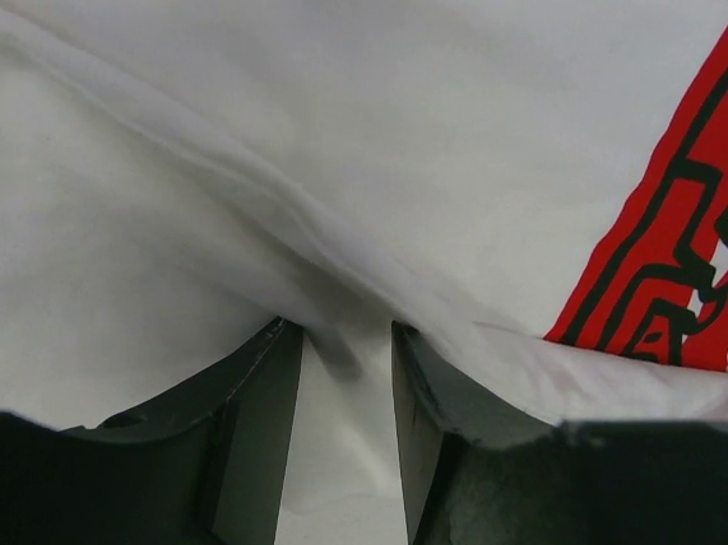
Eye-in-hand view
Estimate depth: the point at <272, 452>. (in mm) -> From the viewpoint of this photo, the point at <272, 452> is 110 mm away.
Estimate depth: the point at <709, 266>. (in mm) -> Along the camera's viewing axis, the point at <709, 266> is 196 mm out.
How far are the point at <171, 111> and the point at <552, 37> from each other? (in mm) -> A string stretched from the point at <171, 111> to the point at <552, 37> would measure 100 mm.
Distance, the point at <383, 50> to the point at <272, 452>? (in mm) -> From the point at <383, 50> to the point at <272, 452> it is 97 mm.
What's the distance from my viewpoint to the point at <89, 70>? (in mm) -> The depth of the point at <89, 70> is 102 mm.
